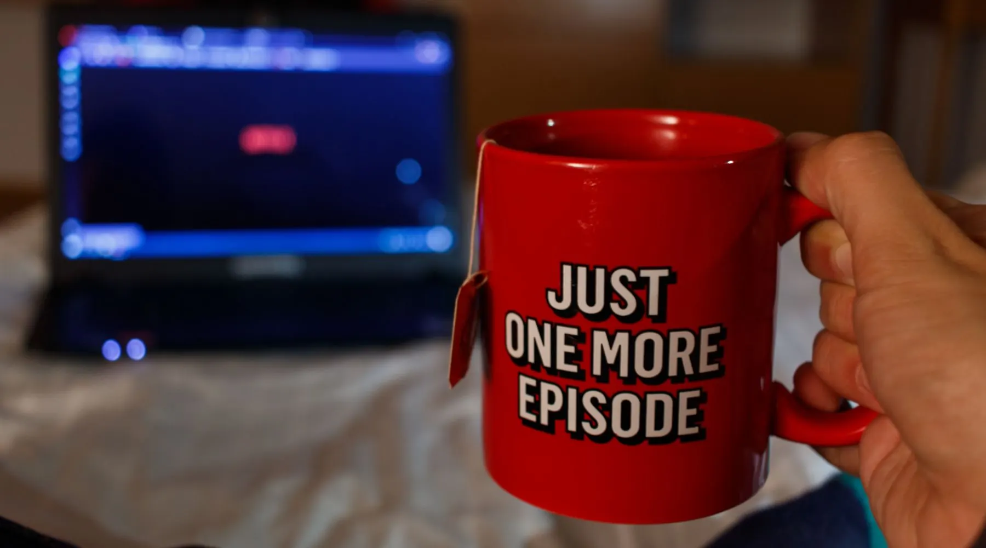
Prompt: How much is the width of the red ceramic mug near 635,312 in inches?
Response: 3.2

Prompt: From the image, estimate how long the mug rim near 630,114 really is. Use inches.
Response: 3.3

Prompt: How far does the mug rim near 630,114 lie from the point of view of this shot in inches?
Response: 16.3

